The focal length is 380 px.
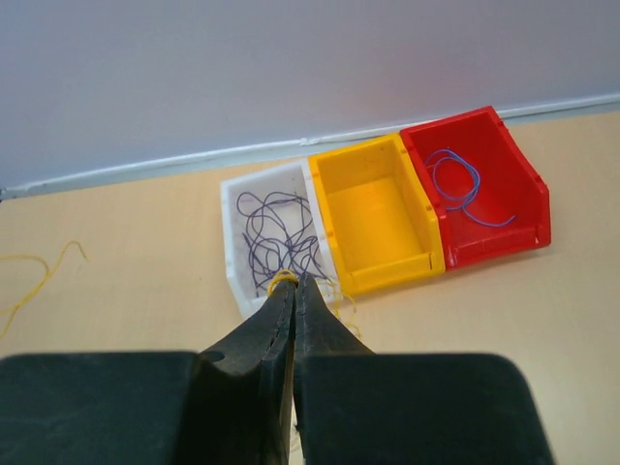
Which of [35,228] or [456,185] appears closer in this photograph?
[456,185]

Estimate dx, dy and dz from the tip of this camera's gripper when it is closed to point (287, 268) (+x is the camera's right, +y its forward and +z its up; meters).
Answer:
(-0.027, 0.352, -0.025)

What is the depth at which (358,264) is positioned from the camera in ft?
1.60

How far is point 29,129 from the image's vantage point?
1.971 feet

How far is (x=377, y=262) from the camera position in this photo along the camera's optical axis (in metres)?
0.48

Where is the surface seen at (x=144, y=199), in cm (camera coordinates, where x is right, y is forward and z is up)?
(-27.4, 62.4, 5.9)

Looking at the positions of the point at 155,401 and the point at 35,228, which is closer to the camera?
the point at 155,401

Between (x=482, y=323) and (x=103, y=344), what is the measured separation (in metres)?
0.48

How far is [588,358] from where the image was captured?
38.8 cm

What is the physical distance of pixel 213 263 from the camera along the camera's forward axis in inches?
21.11

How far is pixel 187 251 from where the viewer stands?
1.819ft

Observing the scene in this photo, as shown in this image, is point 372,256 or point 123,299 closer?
point 372,256

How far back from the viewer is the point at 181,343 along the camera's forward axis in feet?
1.59

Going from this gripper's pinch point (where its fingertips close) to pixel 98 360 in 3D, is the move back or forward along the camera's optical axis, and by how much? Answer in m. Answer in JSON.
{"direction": "back", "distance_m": 0.115}

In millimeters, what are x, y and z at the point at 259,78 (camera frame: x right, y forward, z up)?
(-73, 526, 215)

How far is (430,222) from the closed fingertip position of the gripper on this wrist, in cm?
29.7

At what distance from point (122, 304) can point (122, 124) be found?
0.917 ft

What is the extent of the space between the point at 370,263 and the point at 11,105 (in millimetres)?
573

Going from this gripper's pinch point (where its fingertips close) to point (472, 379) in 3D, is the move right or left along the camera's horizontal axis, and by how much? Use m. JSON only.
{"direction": "right", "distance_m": 0.019}

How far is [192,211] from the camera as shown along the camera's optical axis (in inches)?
23.22

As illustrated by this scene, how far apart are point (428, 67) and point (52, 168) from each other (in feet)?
2.15

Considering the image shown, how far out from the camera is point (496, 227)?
1.558 feet

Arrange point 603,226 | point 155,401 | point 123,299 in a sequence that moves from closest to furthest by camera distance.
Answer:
point 155,401
point 603,226
point 123,299

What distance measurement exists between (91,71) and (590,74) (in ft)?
2.24

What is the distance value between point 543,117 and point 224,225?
0.48 meters

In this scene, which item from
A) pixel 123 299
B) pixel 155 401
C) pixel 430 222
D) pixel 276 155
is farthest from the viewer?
pixel 276 155

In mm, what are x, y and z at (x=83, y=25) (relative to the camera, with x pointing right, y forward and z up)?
(-275, 456, 253)
